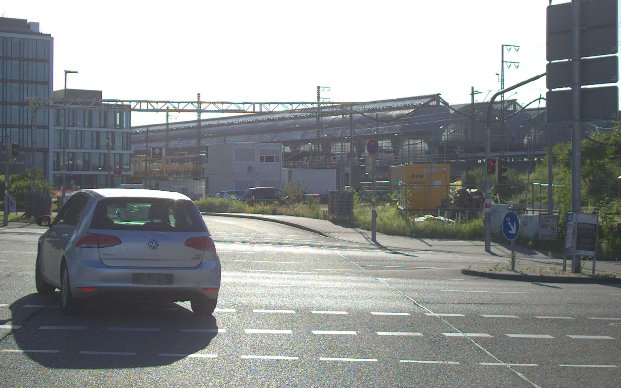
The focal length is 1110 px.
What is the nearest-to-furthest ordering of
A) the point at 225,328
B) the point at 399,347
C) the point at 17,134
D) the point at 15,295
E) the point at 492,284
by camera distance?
the point at 399,347, the point at 225,328, the point at 15,295, the point at 492,284, the point at 17,134

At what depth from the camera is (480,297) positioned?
54.4 ft

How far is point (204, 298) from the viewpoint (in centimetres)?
1203

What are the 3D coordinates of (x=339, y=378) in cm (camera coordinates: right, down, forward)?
(24, 149, 878)

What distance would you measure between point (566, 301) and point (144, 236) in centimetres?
765

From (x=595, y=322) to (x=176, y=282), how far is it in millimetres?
5307

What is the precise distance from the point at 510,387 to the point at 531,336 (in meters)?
3.29

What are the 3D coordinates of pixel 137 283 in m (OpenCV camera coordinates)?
(-1.78, 0.96, 11.52)

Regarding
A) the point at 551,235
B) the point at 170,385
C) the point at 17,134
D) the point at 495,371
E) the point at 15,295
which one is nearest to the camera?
the point at 170,385

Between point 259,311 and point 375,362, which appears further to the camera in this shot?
point 259,311

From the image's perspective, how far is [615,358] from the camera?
10477mm

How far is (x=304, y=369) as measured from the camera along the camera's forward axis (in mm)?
9335

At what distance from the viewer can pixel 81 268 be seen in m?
11.7

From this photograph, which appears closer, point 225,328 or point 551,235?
point 225,328

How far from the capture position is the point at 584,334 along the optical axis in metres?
12.3

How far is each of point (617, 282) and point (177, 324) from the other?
12.3m

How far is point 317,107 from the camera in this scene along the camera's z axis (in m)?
52.0

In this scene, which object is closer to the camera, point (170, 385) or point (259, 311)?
point (170, 385)

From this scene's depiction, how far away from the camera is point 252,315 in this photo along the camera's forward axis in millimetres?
13024

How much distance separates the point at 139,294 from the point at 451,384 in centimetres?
405

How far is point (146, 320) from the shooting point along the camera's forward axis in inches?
479

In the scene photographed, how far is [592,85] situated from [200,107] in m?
29.7

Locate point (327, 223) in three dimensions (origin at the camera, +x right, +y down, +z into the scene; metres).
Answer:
(0.83, 1.44, 47.48)
